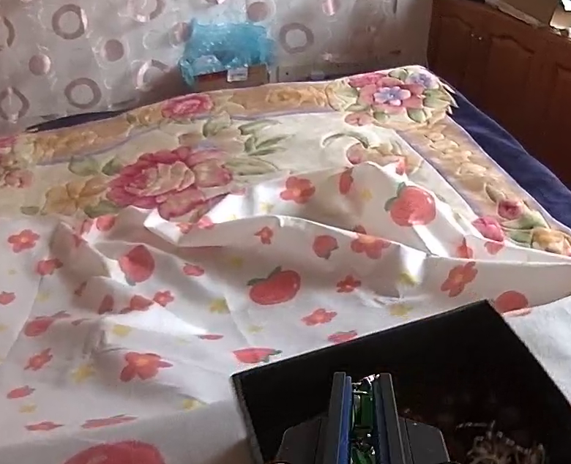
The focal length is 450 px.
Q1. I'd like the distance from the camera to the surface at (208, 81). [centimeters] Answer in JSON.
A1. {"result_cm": 166.5}

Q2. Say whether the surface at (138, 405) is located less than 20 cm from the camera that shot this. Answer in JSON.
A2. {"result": false}

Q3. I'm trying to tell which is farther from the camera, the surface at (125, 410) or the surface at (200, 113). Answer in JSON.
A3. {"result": "surface at (200, 113)"}

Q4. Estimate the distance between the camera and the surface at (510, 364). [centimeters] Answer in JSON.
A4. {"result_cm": 18.2}

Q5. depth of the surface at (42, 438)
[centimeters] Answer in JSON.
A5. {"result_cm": 20.9}

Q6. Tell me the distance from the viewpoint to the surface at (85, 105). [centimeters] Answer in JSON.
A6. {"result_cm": 174.9}

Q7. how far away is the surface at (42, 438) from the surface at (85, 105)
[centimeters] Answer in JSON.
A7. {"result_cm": 182.6}

